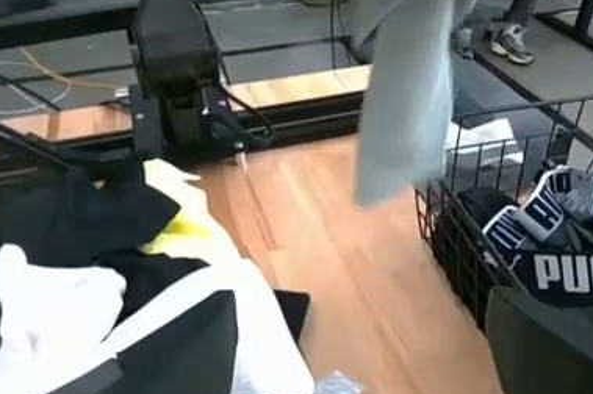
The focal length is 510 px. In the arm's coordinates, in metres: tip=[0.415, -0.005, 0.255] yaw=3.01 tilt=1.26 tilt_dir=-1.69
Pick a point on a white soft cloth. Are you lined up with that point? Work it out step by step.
White soft cloth: pixel (404, 10)
Going straight down, the gripper lands: below the picture
Error right in the picture ≈ 0.026 m
Error up in the picture ≈ 0.160 m
Picture right, in the arm's axes = (cos(yaw), sin(yaw)) = (cos(3.01), sin(3.01)) = (-0.991, 0.131)
Picture up, in the arm's axes = (-sin(yaw), cos(yaw)) = (-0.131, -0.991)
Move = error right · picture right + error up · picture up = 0.026 · (-0.991, 0.131) + 0.160 · (-0.131, -0.991) = (-0.047, -0.155) m
Goal = tip + move = (0.415, -0.005) + (-0.047, -0.155) = (0.368, -0.160) m
Length of the move = √((-0.047)² + (-0.155)²) = 0.162 m
Lined up (within 0.02 m)? 0.162 ≥ 0.02, so no
